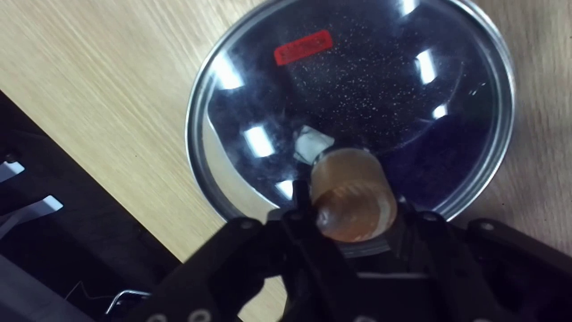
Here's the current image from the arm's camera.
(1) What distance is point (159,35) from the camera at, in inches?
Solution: approximately 10.3 in
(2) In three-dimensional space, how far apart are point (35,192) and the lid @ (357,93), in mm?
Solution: approximately 1885 mm
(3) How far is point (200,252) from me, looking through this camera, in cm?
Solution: approximately 10.3 cm
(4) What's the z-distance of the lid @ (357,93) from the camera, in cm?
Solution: approximately 17.9 cm
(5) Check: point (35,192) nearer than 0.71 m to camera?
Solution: no
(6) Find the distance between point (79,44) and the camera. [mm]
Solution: approximately 278 mm
